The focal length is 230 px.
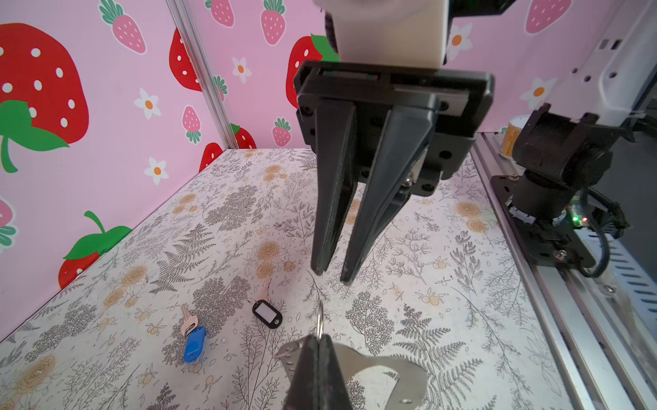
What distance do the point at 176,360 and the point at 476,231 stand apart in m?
0.46

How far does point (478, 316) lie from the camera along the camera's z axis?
0.27m

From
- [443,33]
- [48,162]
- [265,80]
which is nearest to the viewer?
[443,33]

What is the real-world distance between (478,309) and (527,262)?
0.368 feet

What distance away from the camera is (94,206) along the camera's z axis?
0.47 metres

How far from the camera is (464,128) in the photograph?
12.1cm

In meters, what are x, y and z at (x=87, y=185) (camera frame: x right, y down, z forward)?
(-0.460, -0.056, 0.456)

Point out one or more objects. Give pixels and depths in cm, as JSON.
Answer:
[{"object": "blue-tagged key", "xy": [193, 341], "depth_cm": 29.2}, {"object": "black-rimmed-tagged key", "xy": [266, 312], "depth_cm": 31.5}]

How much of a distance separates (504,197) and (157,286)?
0.60m

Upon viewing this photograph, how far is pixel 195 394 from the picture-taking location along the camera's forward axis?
0.26 m

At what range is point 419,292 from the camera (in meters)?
0.31

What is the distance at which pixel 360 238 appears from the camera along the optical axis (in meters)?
0.10

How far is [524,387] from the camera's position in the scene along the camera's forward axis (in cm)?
22.2

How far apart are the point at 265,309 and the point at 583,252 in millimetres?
430

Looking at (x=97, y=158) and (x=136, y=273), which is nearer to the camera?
(x=136, y=273)

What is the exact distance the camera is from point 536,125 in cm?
30.0

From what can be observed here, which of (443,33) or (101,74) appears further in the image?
(101,74)

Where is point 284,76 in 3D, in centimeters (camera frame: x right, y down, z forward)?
(-9.6, -36.5, 64.6)
